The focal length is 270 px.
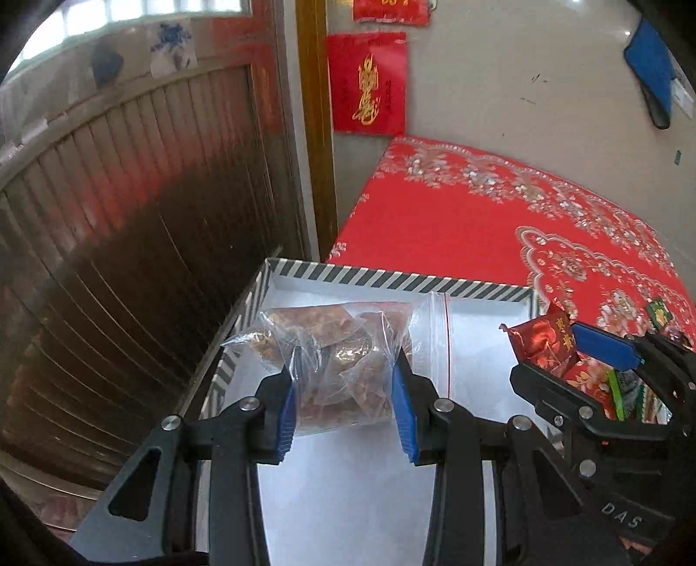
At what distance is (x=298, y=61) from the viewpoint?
381 mm

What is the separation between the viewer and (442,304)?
20.4 centimetres

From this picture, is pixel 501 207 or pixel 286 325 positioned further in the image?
pixel 501 207

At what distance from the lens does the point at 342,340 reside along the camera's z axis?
11.4 centimetres

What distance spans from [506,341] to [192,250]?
0.40m

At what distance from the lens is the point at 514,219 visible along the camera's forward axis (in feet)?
1.02

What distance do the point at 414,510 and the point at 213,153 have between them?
457 mm

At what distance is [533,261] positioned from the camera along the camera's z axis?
0.26m

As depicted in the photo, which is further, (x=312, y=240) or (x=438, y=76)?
(x=312, y=240)

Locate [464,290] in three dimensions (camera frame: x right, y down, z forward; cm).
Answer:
(9.2, 0.2, 19.2)

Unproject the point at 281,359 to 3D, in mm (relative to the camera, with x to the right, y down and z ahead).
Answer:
(-28, 32, 113)

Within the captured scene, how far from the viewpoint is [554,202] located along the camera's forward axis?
360 mm

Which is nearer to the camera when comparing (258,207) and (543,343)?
(543,343)

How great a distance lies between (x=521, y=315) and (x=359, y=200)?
0.770ft

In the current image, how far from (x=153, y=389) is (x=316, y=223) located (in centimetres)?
55.9

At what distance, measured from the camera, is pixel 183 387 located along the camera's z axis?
0.36 m

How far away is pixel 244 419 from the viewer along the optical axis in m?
0.07
